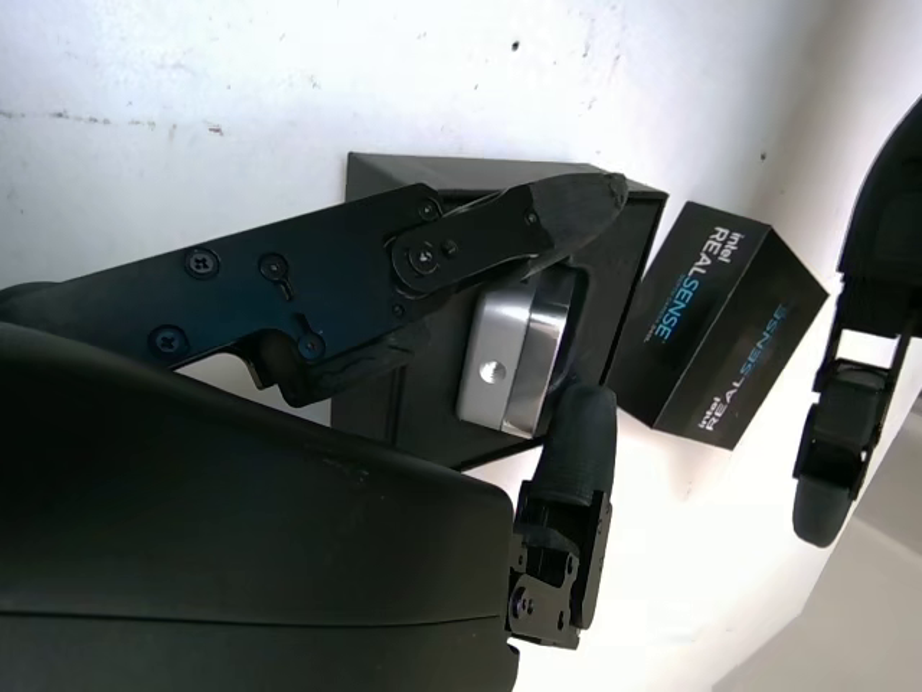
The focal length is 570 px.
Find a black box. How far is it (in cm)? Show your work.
Position in the image: (728, 302)
Endpoints: (653, 427), (769, 227)
Size in pixels = √((769 − 653)² + (427 − 227)²) = 231 px
True size ≈ 8.3 cm
Distance = focal length × true size / size in pixels = 570 × 8.3 / 231 = 20.5 cm
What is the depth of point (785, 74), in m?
0.224
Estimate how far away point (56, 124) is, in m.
0.109
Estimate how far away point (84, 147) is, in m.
0.112
